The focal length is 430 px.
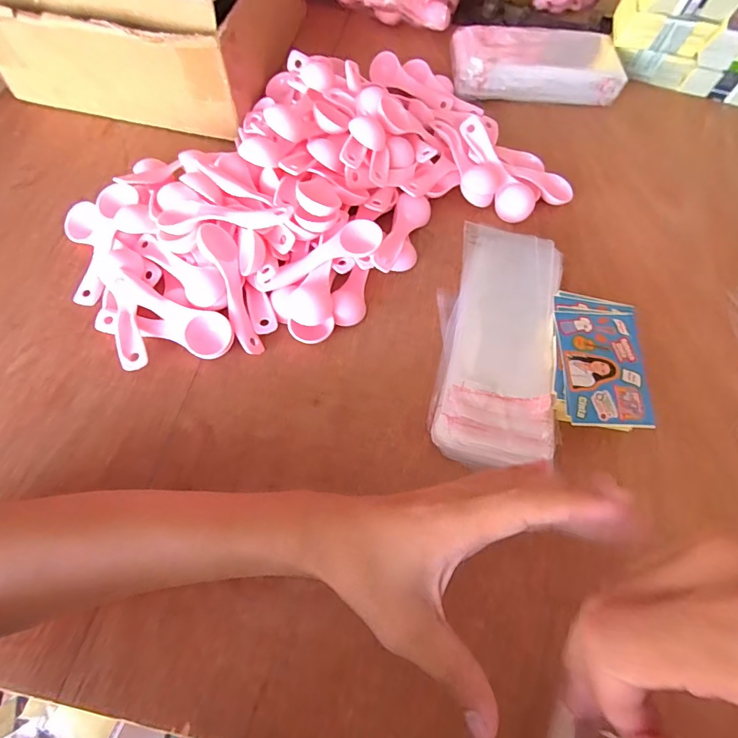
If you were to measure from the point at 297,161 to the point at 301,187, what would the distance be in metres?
0.059

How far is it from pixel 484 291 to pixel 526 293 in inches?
1.47

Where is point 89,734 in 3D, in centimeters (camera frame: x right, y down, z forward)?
(-46.1, 60.4, 71.2)

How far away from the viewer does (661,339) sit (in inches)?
15.76

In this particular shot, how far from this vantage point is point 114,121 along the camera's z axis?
1.623 feet

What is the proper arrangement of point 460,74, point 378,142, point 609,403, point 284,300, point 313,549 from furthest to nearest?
point 460,74 → point 378,142 → point 284,300 → point 609,403 → point 313,549

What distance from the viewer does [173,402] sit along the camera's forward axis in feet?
1.132

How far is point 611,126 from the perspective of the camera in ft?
1.751

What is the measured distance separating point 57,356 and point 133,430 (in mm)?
101

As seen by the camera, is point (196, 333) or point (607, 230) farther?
point (607, 230)

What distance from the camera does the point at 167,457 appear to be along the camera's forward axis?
32.5 centimetres

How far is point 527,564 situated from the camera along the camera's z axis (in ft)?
0.978

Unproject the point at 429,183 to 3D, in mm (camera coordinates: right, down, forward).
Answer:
(62, -189, 439)

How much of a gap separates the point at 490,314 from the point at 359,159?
0.185 metres

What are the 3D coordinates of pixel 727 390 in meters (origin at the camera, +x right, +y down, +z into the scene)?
(0.314, 0.019, 0.378)

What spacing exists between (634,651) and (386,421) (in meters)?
0.228

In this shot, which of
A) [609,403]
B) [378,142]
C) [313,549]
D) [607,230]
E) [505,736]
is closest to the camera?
[313,549]

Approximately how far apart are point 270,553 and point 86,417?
0.678ft

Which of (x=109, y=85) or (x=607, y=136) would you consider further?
(x=607, y=136)

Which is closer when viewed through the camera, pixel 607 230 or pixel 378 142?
pixel 378 142

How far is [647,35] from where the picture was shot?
52.9cm

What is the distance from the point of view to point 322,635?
28.3cm

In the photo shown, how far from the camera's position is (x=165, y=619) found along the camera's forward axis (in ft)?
0.925
